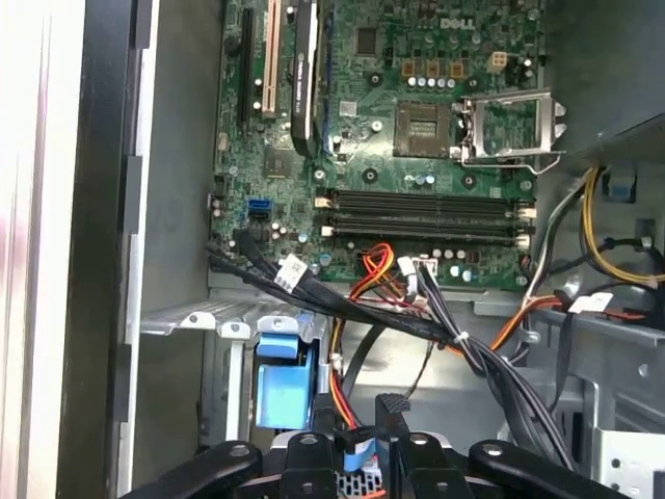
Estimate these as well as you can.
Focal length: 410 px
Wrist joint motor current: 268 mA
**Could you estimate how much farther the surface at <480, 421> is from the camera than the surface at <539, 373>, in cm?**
~6.6 centimeters.

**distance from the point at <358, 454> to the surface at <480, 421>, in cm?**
~21.3 centimeters.

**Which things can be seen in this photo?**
motherboard, cables, memory slots, open processor socket, metal case, black gripper

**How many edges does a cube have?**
12 edges

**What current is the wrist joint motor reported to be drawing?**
The wrist joint motor is drawing 268 mA.

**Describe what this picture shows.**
A black gripper reaches into an open desktop computer case, with a green motherboard, bundles of cables and blue plastic parts in view.

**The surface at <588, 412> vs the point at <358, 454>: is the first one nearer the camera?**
Nope.

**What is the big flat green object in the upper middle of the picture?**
It is a computer motherboard.

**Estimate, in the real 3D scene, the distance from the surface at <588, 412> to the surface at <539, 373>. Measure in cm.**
~8.0 centimeters.

